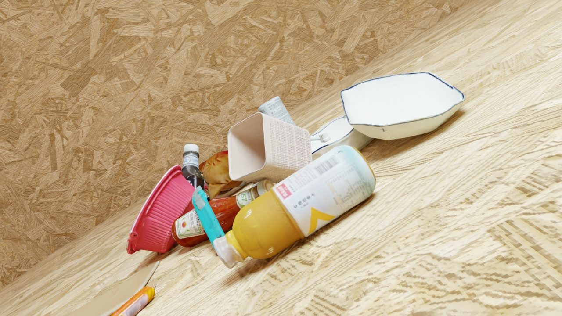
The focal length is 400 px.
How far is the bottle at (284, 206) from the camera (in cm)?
45.0
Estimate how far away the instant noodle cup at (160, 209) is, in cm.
78.1
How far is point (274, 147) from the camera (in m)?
0.599
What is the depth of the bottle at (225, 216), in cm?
66.4
